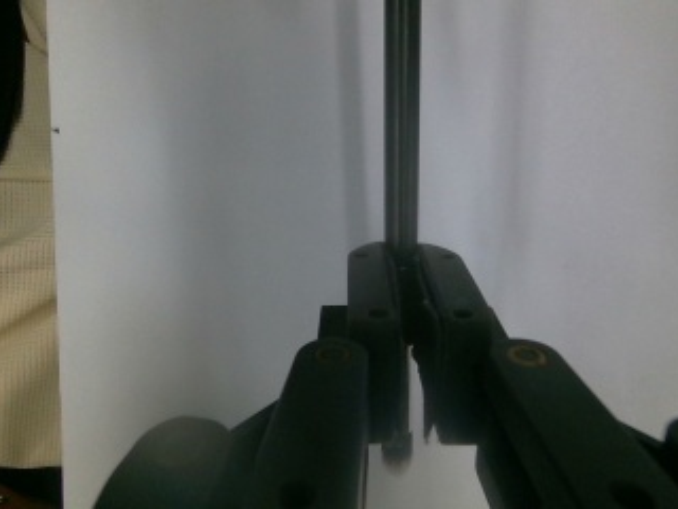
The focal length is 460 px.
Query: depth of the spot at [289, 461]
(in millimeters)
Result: The depth is 50mm.
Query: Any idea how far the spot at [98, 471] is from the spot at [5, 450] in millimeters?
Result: Just about 84mm.
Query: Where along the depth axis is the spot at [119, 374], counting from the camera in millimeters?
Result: That's 171mm.
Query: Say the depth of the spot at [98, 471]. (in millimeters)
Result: Roughly 175mm from the viewpoint.
